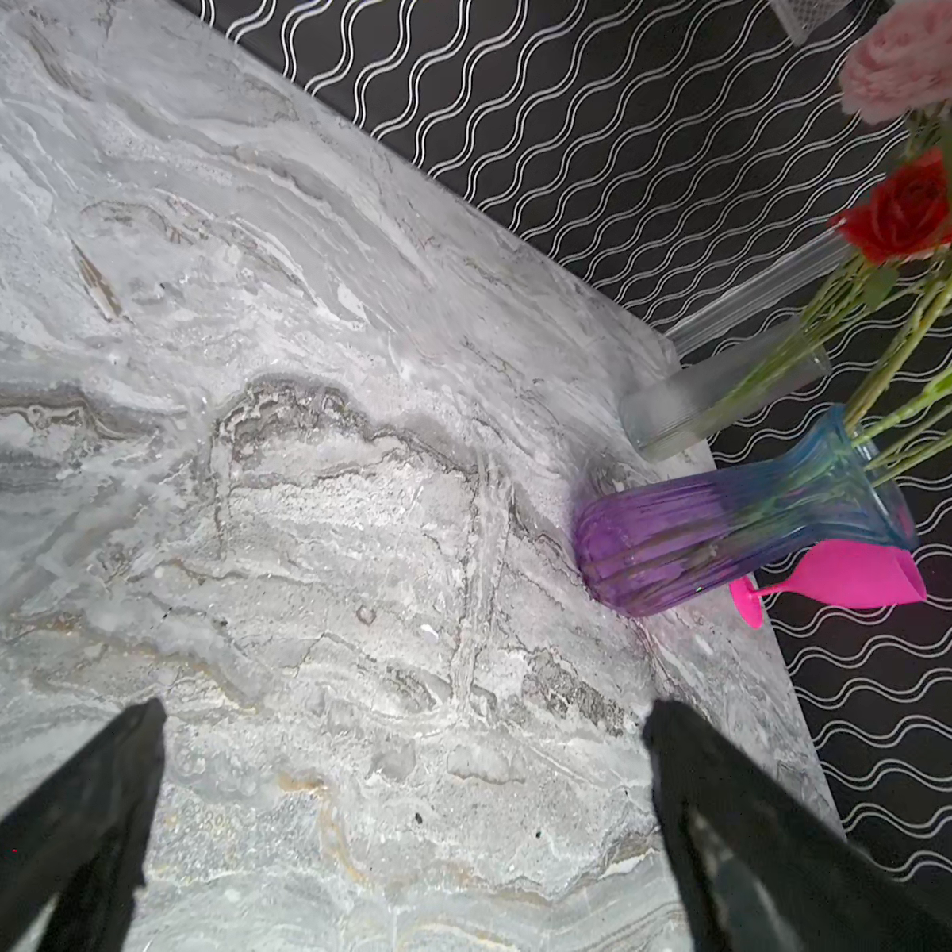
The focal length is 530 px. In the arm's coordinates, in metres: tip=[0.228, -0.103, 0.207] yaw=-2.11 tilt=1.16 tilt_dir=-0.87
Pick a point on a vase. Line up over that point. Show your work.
Vase: at (669, 540)
Spot straight below the gripper: (124, 797)
Error right in the image ≈ 0.351 m
Error up in the image ≈ 0.171 m
Image right, in the arm's axes = (cos(yaw), sin(yaw)) = (cos(-2.11), sin(-2.11)) = (-0.513, -0.858)
Image up, in the arm's axes = (-sin(yaw), cos(yaw)) = (0.858, -0.513)
Move = error right × image right + error up × image up = 0.351 × (-0.513, -0.858) + 0.171 × (0.858, -0.513) = (-0.033, -0.389) m
New position = tip + move = (0.228, -0.103) + (-0.033, -0.389) = (0.195, -0.492) m
Distance to move = √((-0.033)² + (-0.389)²) = 0.390 m
Already lined up (within 0.02 m)? 0.390 ≥ 0.02, so no
